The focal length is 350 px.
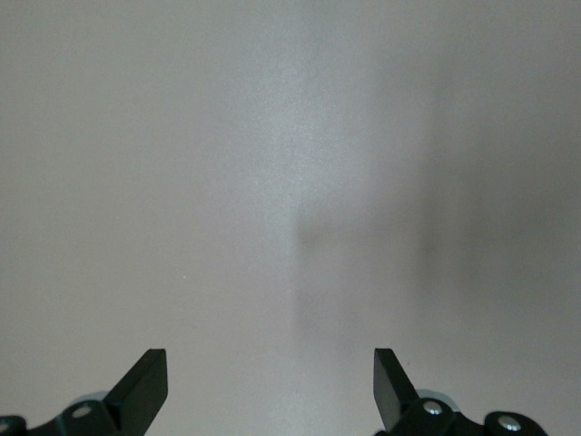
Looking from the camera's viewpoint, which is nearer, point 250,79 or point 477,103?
point 477,103

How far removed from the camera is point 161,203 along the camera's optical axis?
0.296m

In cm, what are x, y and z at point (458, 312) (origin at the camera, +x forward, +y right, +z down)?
(25.9, 12.3, 6.7)

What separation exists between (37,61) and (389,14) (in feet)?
0.957

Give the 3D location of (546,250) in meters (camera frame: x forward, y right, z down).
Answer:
(0.240, 0.175, 0.019)

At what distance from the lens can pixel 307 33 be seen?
25.1cm

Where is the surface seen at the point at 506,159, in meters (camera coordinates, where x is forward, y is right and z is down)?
(0.237, 0.144, -0.042)

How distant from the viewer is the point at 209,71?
27.0 cm

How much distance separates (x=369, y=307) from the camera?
0.273 meters

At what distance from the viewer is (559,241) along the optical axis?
0.238m

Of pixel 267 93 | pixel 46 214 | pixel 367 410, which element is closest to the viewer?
pixel 267 93

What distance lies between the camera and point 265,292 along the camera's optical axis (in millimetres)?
289

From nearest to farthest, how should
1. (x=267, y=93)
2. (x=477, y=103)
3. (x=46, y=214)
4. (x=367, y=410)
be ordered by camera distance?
(x=477, y=103) → (x=267, y=93) → (x=367, y=410) → (x=46, y=214)

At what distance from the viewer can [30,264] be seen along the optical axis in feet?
1.098

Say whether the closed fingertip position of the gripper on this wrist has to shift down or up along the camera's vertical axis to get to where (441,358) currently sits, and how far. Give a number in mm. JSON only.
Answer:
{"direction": "down", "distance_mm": 42}

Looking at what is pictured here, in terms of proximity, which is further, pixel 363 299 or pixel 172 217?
pixel 172 217

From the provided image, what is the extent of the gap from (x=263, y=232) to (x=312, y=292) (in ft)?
0.200

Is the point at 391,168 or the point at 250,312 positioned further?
the point at 250,312

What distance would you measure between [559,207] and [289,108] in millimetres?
199

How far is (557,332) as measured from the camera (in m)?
0.247

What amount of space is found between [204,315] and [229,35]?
0.227 m

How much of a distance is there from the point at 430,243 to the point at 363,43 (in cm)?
15.0

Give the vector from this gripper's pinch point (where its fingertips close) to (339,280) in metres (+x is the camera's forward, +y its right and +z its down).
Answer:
(0.110, 0.047, -0.017)

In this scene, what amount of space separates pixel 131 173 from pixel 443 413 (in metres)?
0.285

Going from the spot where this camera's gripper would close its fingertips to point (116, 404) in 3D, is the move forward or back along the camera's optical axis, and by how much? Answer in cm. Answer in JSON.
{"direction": "back", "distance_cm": 5.1}

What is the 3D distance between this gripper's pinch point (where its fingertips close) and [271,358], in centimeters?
14.3

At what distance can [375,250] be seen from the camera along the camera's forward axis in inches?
10.43
